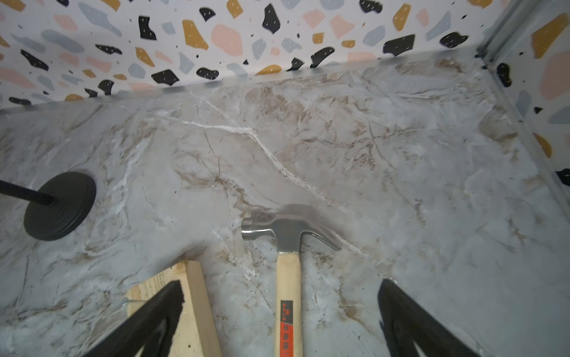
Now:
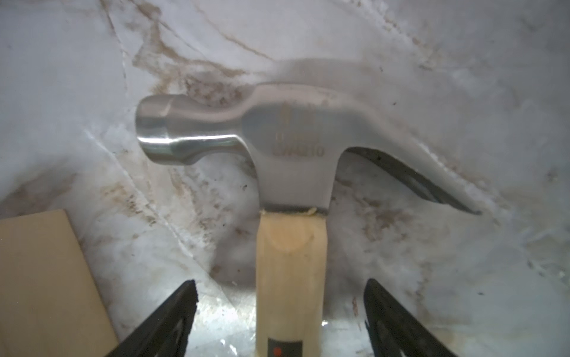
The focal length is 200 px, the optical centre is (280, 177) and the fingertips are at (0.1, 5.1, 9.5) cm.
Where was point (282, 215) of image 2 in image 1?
[284, 253]
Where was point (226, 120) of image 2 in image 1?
[267, 224]
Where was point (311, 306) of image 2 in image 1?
[295, 287]
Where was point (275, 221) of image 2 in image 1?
[282, 255]
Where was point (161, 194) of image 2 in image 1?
[239, 253]
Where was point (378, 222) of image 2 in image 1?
[321, 261]
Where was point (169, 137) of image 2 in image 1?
[251, 230]
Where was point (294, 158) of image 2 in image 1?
[287, 235]
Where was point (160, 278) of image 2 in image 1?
[236, 290]
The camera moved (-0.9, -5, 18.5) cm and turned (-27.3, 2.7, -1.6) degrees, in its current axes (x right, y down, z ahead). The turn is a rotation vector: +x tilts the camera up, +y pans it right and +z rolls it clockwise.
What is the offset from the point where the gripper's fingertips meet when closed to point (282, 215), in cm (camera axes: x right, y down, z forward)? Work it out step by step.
Match in image 1: (284, 253)
Lens distortion: small, but non-square pixels can throw off triangulation
Depth: about 8.2 cm
Right of the camera = (x - centre x) * depth / focal length = (282 - 280) * 8.2 / 200 = 0.1 cm
Down from the camera = (y - centre y) * depth / focal length = (215 - 177) * 8.2 / 200 = 1.6 cm
Offset = (right, down, depth) - fingertips = (0.1, 1.6, 8.2) - (0.1, 5.1, 9.5) = (0.0, -3.5, -1.3) cm
Between the fingers? no
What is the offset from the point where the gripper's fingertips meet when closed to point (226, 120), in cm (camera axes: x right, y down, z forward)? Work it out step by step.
Match in image 1: (267, 224)
Lens distortion: small
Corrected for the turn = (267, 224) rotated by (27.3, -2.7, 1.6) degrees = (257, 126)
Parallax in x = 257 - 226 = 31 px
Pixels from centre = 257 - 280 = -23 px
Depth = (focal length * move right - pixels from centre * move ahead) / parallax = (200 * (-0.9) - (-23) * 18.5) / 31 = (-180 - (-425.5)) / 31 = 245.5 / 31 = 7.9 cm
Right of the camera: about -2.2 cm
Down from the camera: about -2.1 cm
Offset = (right, down, depth) - fingertips = (-2.2, -2.1, 7.9) - (0.1, 5.1, 9.5) = (-2.3, -7.2, -1.6) cm
Between the fingers? no
